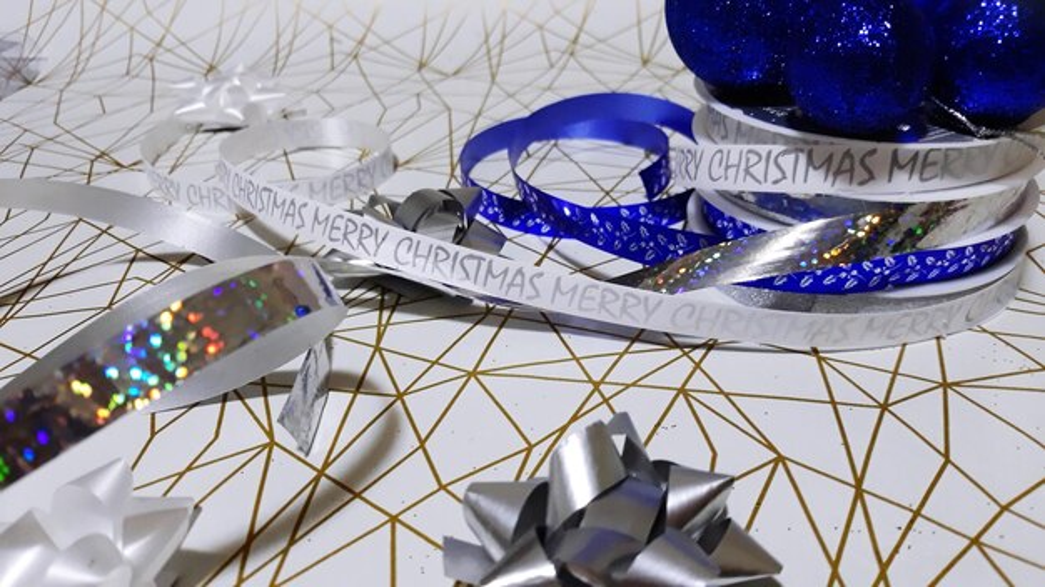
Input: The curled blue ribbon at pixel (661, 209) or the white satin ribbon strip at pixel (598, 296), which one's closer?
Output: The white satin ribbon strip.
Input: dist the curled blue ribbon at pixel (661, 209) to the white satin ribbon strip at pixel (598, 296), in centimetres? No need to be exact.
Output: Approximately 7 cm.
